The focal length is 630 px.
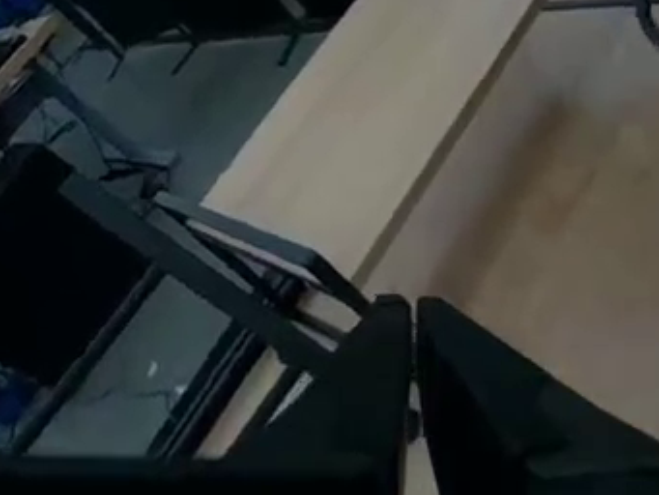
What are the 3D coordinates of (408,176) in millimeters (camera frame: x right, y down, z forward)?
(50, -44, 388)

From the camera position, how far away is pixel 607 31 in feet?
1.87

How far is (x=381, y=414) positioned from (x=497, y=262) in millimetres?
448

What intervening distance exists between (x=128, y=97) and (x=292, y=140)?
131.12 inches

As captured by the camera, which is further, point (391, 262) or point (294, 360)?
point (391, 262)

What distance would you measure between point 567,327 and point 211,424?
326mm

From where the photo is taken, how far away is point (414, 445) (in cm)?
44.8

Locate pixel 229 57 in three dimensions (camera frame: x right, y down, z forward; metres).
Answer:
(-0.499, -0.951, 3.095)

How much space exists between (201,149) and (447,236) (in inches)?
87.88

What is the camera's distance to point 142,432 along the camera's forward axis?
1.75 meters

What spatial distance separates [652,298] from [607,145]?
14.8 centimetres

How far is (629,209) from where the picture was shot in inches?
17.82

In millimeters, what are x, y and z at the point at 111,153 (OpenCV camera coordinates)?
(-1022, -442, 2948)

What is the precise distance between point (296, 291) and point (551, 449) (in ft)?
1.79

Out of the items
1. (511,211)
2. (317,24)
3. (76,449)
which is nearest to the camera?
(511,211)

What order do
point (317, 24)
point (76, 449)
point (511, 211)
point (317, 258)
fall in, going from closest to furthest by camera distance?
1. point (317, 258)
2. point (511, 211)
3. point (76, 449)
4. point (317, 24)

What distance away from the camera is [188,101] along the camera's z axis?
3.04 metres

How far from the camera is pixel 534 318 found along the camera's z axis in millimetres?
448

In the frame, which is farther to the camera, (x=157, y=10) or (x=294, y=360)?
(x=157, y=10)

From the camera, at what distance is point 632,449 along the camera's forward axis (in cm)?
5.8

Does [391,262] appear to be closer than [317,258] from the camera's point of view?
No

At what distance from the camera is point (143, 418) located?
1.78 meters

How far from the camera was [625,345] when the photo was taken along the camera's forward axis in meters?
0.40
